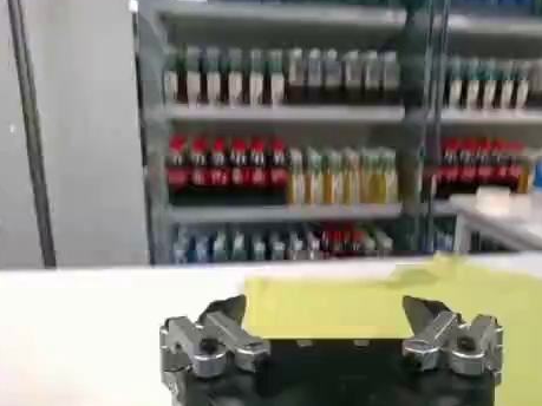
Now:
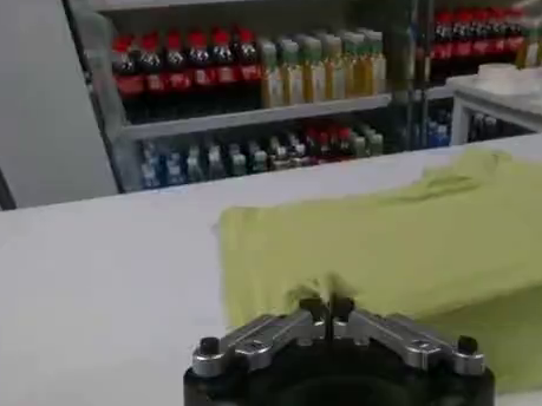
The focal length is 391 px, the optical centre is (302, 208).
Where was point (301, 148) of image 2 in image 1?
[316, 243]
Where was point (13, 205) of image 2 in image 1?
[54, 263]
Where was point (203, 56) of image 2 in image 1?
[241, 158]
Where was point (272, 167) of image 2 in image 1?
[288, 256]
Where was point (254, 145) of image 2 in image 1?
[274, 237]
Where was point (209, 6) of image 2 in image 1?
[253, 119]
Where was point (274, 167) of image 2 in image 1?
[290, 257]
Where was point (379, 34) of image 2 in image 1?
[392, 154]
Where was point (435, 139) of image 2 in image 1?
[441, 249]
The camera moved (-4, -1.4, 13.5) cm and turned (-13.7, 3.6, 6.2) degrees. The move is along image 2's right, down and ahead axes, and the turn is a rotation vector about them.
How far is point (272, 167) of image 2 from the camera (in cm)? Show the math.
Match in image 1: (288, 256)
Lens distortion: small
Without the rotation = (288, 256) rotated by (13.7, -3.6, -6.2) degrees = (263, 165)
Parallax in x = 263 − 272 = -9 px, too small to triangulate
Depth by eye ≈ 136.9 cm
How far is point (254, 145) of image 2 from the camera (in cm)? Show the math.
Match in image 1: (274, 237)
Lens distortion: small
Without the rotation = (274, 237) rotated by (13.7, -3.6, -6.2) degrees = (247, 147)
Parallax in x = 247 − 254 = -7 px, too small to triangulate
Depth by eye ≈ 141.0 cm
